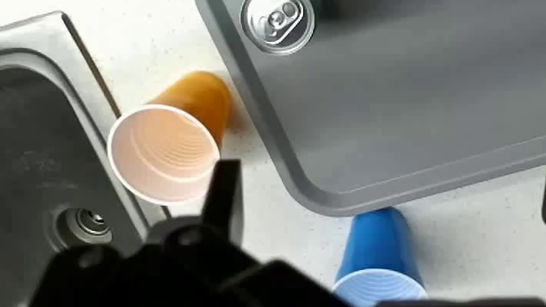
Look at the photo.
How much depth separates the soda can seen at (284, 9) from the gray tray seen at (523, 44)? Tell me briefly.
=> Approximately 3.5 in.
Camera distance of the blue cup seen at (379, 253)? Tell me briefly.
=> Approximately 19.9 in.
Report the depth value at point (345, 84). Tell me briefly.
=> Looks like 20.6 in.
What's the camera's distance to point (416, 4)? Tell me briefly.
=> Looks like 18.7 in.
Looking at this photo, what's the depth of point (453, 68)? Answer in a sentence.
=> That's 19.6 in.
Is the distance from the camera to point (436, 180) greater than the distance to point (229, 187)? (yes/no)
=> yes
Determine whether point (92, 39) or point (14, 188) is closer to the camera. Answer in a sentence.
=> Point (92, 39) is closer to the camera.
What's the as-the-crow-flies distance from the gray tray seen at (523, 44) to the soda can seen at (284, 9)? Tell me briefly.
=> 9.0 in
